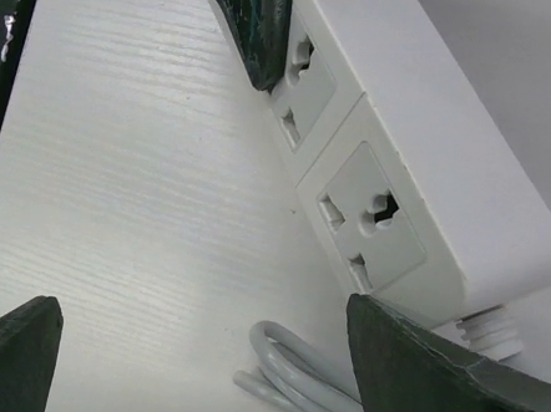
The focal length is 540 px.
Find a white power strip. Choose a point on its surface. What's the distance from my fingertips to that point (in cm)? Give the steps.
Where the fingertips would meet: at (201, 305), depth ≈ 15.0 cm
White power strip: at (435, 224), depth ≈ 11.9 cm
Ahead = object depth - fingertip depth = 11.9 - 15.0 = -3.1 cm
Right of the fingertips ≈ 5.2 cm
Down from the fingertips ≈ -2.1 cm
Total distance = √(ahead² + right² + down²) = √((-3.1)² + 5.2² + (-2.1)²) = 6.4 cm
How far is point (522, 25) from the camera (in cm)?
24.7
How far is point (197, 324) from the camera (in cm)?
27.1
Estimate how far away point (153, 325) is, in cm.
27.4
